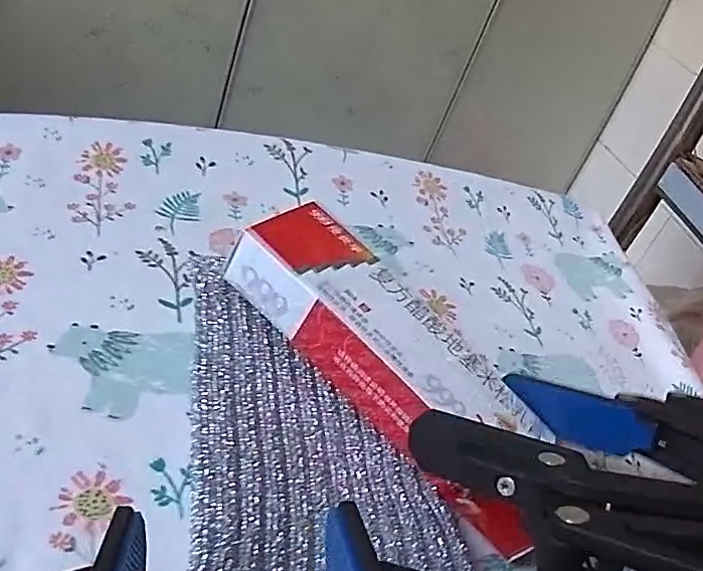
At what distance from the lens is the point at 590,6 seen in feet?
3.284

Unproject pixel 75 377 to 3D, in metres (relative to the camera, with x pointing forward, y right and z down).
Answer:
(0.178, -0.085, 0.028)

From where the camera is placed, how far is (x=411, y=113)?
1075mm

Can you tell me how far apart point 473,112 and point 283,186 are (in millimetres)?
893

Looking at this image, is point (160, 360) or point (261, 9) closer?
point (160, 360)

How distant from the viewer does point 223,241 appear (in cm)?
25.4

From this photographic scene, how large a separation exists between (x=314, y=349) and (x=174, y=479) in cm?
6.0

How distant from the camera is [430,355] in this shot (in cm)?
19.6

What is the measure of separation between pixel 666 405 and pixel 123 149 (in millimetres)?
247

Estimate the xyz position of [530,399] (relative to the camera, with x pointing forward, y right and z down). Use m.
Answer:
(0.208, 0.063, 0.038)

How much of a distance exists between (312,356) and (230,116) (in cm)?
85.0

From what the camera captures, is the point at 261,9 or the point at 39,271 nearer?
the point at 39,271

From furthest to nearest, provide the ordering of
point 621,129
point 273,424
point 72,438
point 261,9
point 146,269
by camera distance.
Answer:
point 621,129 → point 261,9 → point 146,269 → point 273,424 → point 72,438

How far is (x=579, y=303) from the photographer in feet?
1.097

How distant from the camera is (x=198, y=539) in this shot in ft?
0.486

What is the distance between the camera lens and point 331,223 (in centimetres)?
22.0

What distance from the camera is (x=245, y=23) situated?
0.871 metres

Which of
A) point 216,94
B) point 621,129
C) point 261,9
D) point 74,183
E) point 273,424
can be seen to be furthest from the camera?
point 621,129

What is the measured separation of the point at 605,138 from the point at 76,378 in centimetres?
126.2

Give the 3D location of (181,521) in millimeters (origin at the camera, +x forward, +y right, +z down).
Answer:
(156, -46, 64)

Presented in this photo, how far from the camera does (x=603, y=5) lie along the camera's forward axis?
3.297 feet

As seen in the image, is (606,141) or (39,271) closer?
(39,271)

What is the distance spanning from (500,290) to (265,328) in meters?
0.146
